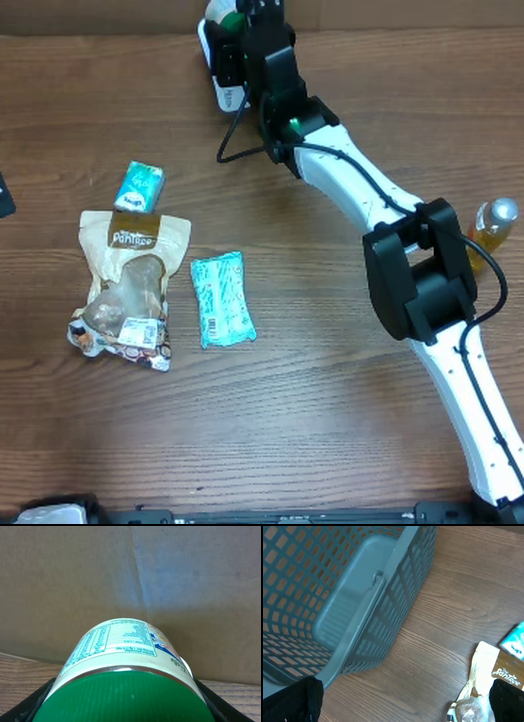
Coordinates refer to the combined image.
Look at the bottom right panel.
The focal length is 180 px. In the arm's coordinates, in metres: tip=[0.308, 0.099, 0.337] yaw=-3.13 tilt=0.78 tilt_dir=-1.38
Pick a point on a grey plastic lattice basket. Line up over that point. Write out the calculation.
Grey plastic lattice basket: at (312, 597)
Spot straight below the gripper: (427, 682)
Error right in the image ~ -0.284 m
Error up in the image ~ 0.202 m
Image right, in the arm's axes = (cos(yaw), sin(yaw)) = (cos(-3.13), sin(-3.13)) = (-1.000, -0.012)
Image up, in the arm's axes = (-sin(yaw), cos(yaw)) = (0.012, -1.000)
Move = error right * image right + error up * image up = -0.284 * (-1.000, -0.012) + 0.202 * (0.012, -1.000) = (0.286, -0.199) m
Goal = tip + move = (0.308, 0.099) + (0.286, -0.199) = (0.594, -0.100) m
Distance to move = sqrt(0.286**2 + (-0.199)**2) = 0.348 m
Lined up before the move (within 0.02 m)? 0.348 >= 0.02, so no
